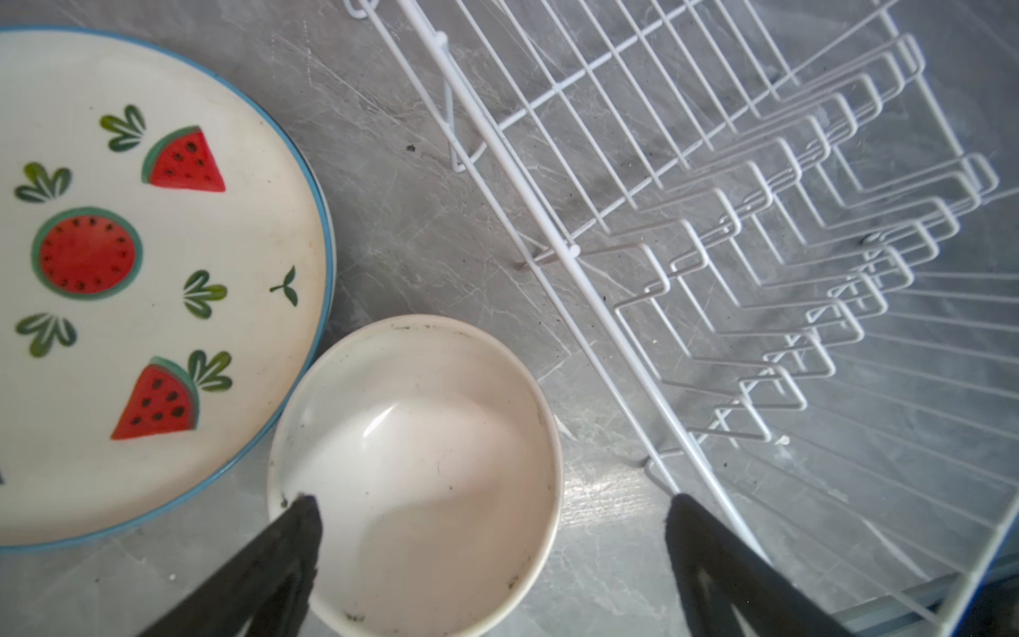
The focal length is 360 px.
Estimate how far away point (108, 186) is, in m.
0.167
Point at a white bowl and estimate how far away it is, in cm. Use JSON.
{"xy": [418, 441], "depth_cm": 18.6}
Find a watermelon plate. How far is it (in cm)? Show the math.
Location: (138, 276)
Edge pixels: (168, 53), (168, 507)
Size in the image = 507 − 53 = 454 px
Actual size ≈ 19.2 cm
Distance from the camera = focal length × actual size ÷ size in the image = 360 × 19.2 ÷ 454 = 15.2 cm
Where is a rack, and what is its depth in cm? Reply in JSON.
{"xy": [716, 220], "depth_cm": 27.4}
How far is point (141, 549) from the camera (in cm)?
18.4
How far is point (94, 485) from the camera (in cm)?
15.1
